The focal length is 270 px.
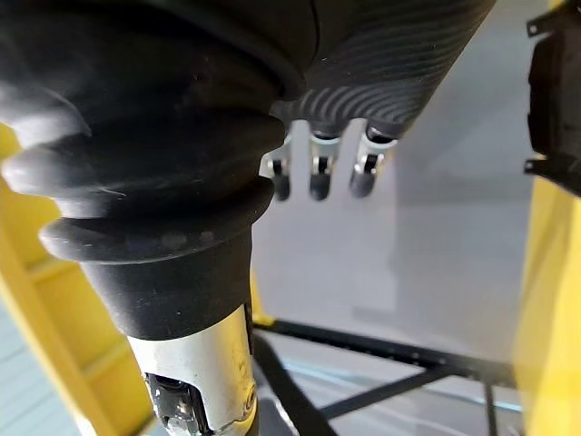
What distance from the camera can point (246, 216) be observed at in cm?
6.9

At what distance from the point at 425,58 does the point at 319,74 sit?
0.029 metres

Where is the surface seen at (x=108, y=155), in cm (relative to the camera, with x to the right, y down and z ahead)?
(-3.1, -1.3, 4.9)

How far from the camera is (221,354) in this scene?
0.086 m

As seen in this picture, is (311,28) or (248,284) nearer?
(311,28)

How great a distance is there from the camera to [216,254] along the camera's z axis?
7.0 cm

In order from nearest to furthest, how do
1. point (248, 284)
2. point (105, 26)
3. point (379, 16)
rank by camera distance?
point (105, 26) < point (379, 16) < point (248, 284)

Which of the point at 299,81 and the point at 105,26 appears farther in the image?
the point at 299,81

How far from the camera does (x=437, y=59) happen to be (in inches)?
2.99

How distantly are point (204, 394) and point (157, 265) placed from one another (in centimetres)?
4.9

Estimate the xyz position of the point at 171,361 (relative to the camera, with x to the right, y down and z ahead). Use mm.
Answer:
(-33, 39, 81)

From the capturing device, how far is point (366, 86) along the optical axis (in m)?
0.087

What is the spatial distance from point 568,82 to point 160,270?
0.284 m

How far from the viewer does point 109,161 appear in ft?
0.162

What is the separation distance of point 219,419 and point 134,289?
0.184 feet

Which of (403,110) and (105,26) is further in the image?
(403,110)

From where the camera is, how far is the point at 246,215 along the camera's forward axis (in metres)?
0.069

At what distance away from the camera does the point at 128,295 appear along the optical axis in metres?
0.069

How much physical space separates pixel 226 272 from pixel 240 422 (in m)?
0.064

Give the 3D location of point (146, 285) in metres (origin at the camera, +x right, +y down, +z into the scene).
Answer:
(-0.034, 0.014, 0.068)

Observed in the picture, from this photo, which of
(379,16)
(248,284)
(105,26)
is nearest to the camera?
(105,26)

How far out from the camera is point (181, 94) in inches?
1.92
